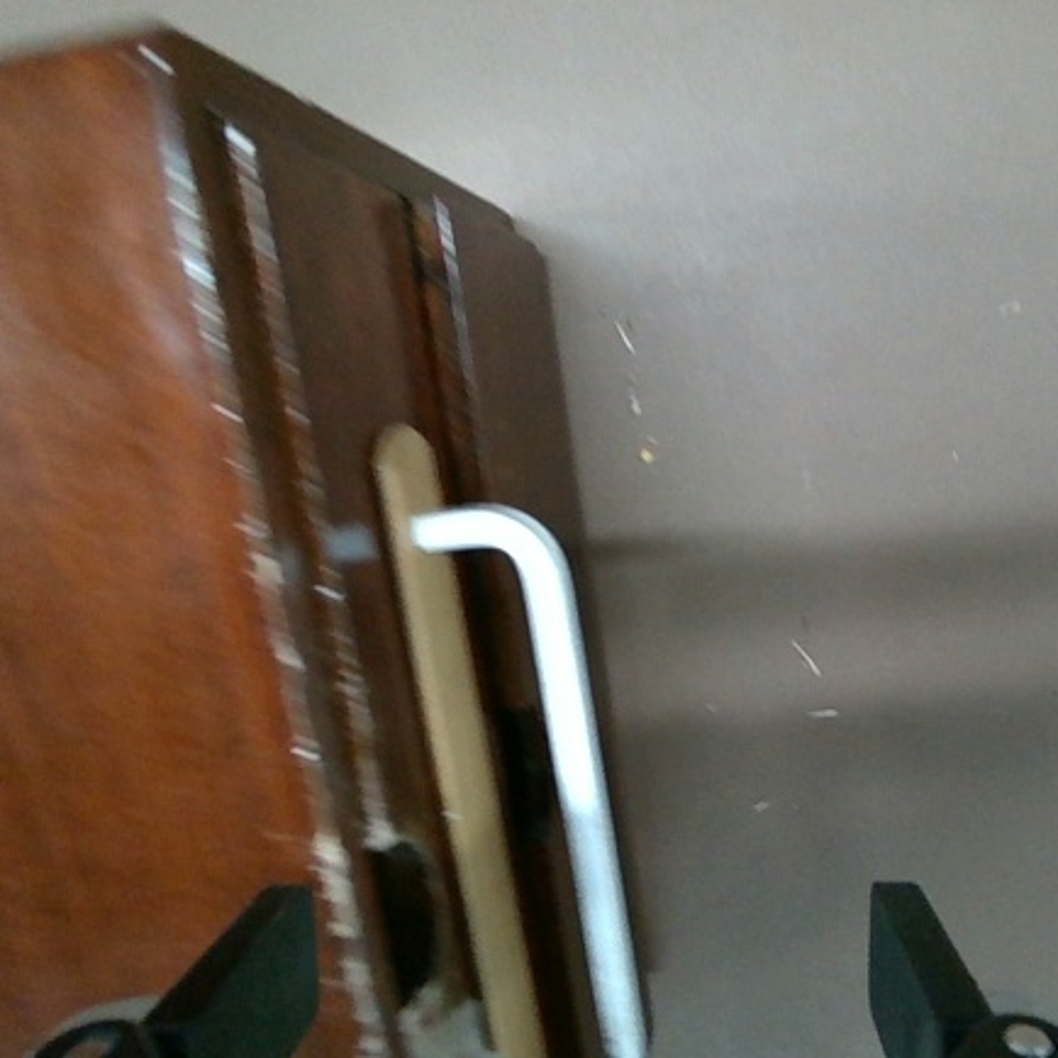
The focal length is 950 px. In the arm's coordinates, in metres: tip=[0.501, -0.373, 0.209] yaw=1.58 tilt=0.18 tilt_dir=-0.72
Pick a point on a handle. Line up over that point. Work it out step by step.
Handle: pixel (576, 759)
Where the gripper would land: (691, 588)
Error right in the picture ≈ -0.014 m
Error up in the picture ≈ 0.000 m
Picture right, in the arm's axes = (cos(yaw), sin(yaw)) = (cos(1.58), sin(1.58)) = (-0.009, 1.000)
Picture up, in the arm's axes = (-sin(yaw), cos(yaw)) = (-1.000, -0.009)
Move = error right · picture right + error up · picture up = -0.014 · (-0.009, 1.000) + 0.000 · (-1.000, -0.009) = (0.000, -0.014) m
New position = tip + move = (0.501, -0.373) + (0.000, -0.014) = (0.501, -0.387) m
Distance to move = √(0.000² + (-0.014)²) = 0.014 m
Lined up before moving (within 0.02 m)? 0.014 < 0.02, so yes
